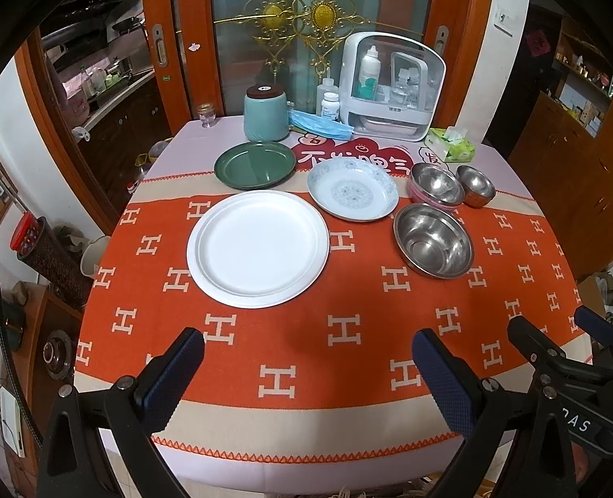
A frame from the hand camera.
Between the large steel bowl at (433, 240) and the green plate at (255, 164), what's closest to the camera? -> The large steel bowl
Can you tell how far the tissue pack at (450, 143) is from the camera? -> 55.2 centimeters
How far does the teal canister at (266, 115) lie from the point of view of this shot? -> 52.0 centimeters
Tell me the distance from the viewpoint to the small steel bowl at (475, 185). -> 48.7 centimeters
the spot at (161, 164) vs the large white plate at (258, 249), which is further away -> The spot at (161, 164)
